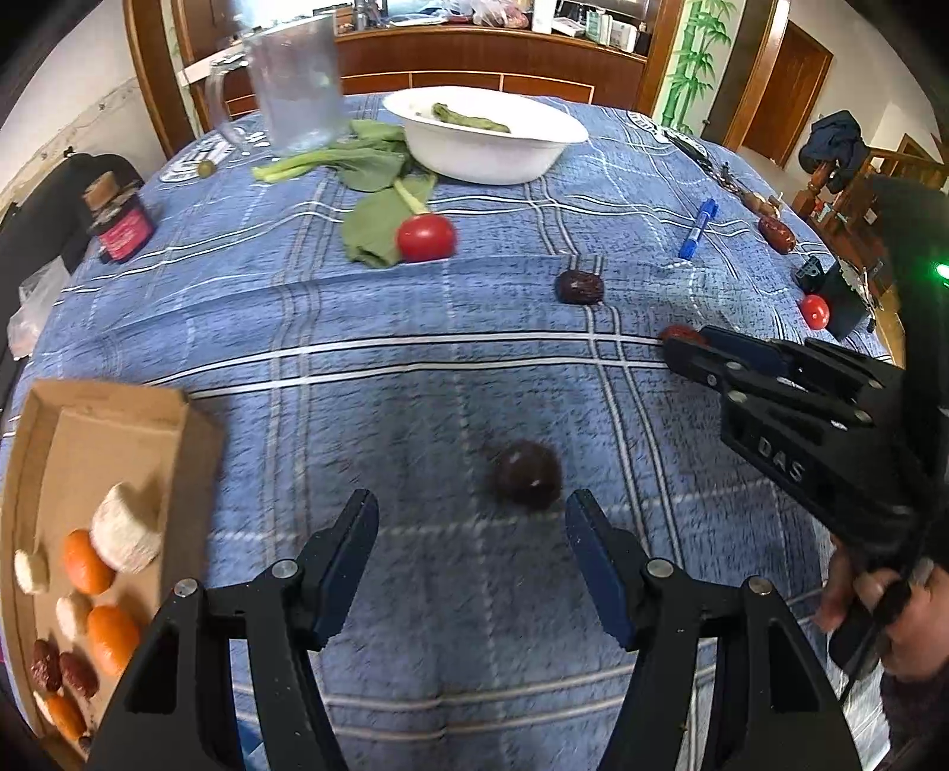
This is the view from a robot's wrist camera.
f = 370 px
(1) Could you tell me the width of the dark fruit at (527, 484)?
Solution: 2.7 centimeters.
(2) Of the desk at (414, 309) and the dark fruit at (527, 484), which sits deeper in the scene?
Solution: The desk.
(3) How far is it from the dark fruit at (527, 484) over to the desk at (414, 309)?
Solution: 10.0 centimeters.
